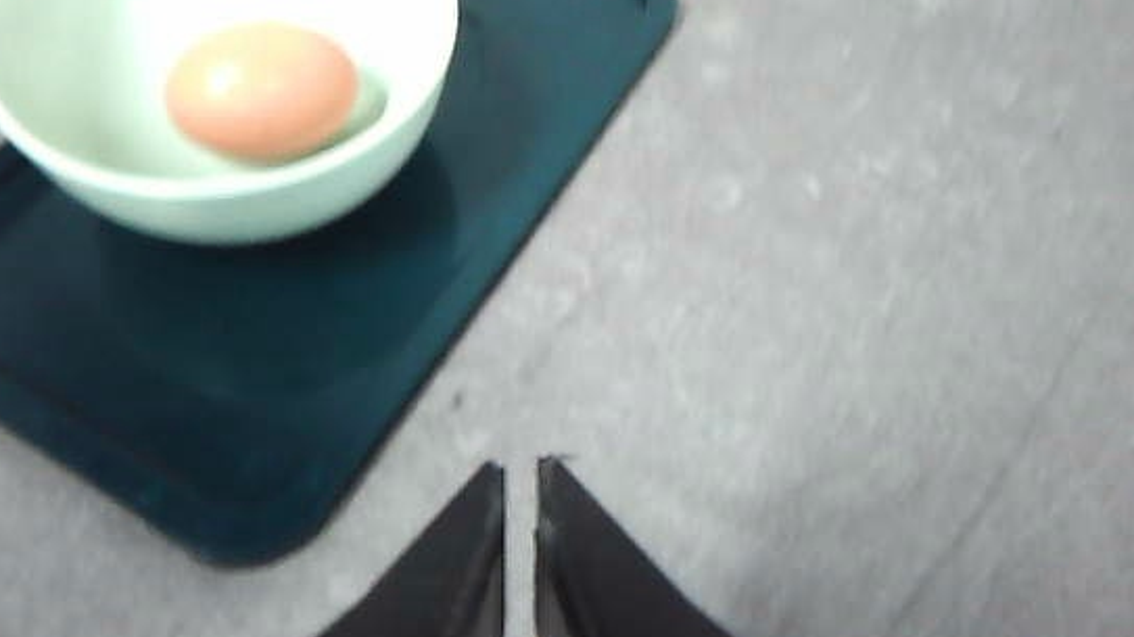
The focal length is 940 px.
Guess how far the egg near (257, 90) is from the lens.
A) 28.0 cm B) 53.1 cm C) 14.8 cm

A)

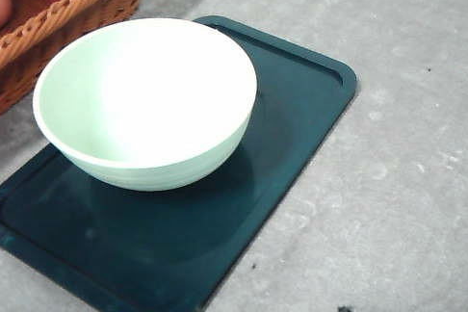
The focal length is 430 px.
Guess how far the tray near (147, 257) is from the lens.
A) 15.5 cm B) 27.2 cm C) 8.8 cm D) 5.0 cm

B)

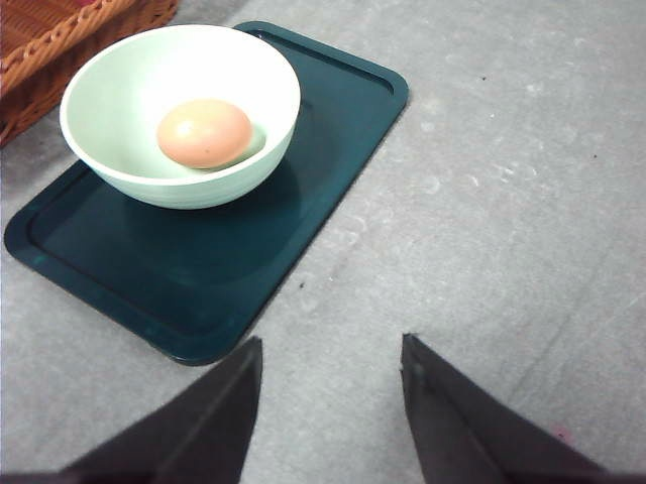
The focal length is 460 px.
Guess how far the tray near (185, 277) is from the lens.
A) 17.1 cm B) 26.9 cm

B)

